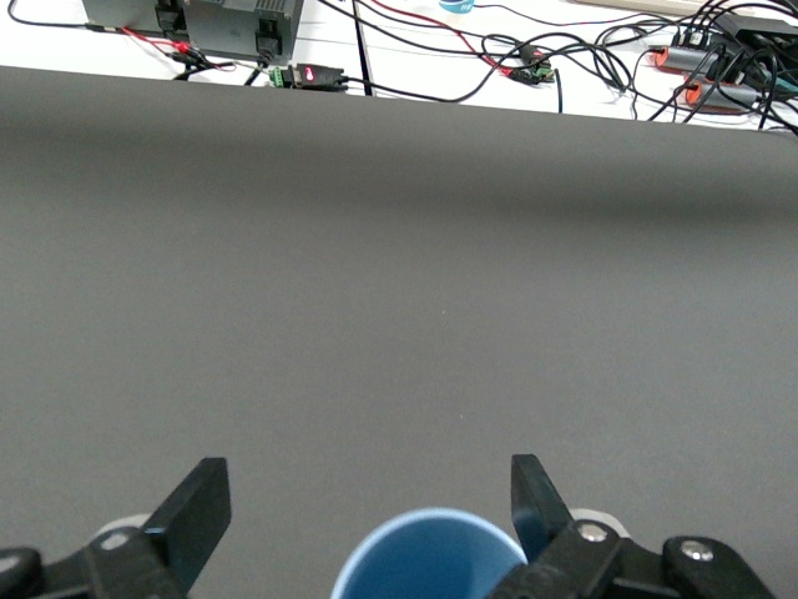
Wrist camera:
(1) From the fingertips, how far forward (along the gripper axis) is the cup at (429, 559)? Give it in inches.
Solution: 0.6 inches
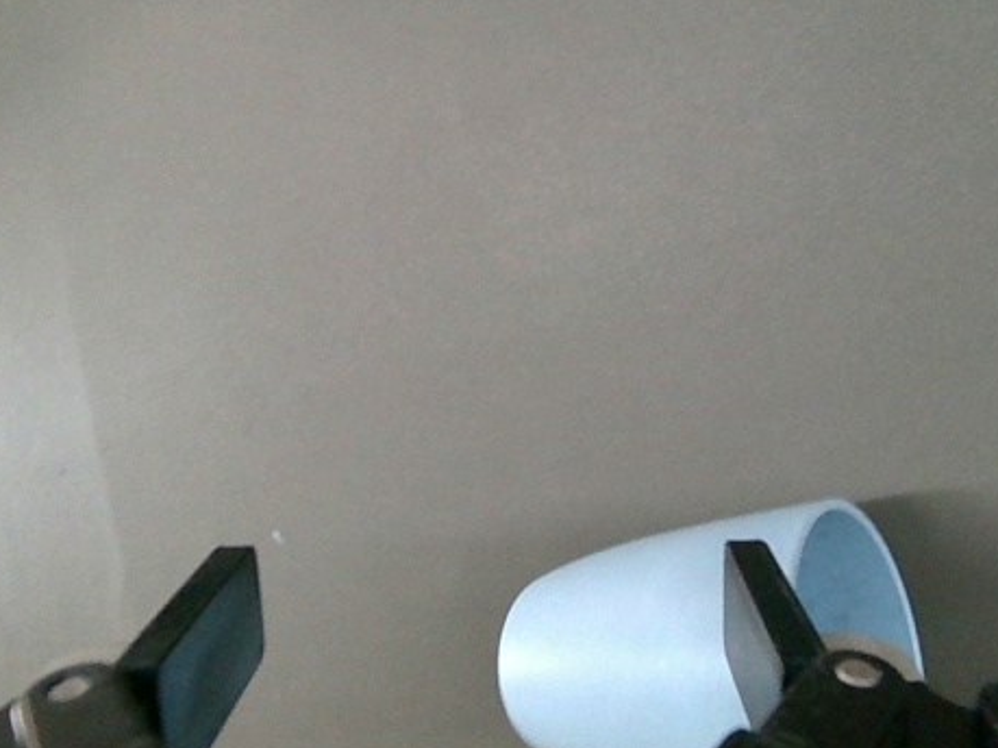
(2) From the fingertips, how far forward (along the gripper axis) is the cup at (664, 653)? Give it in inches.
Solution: 0.5 inches
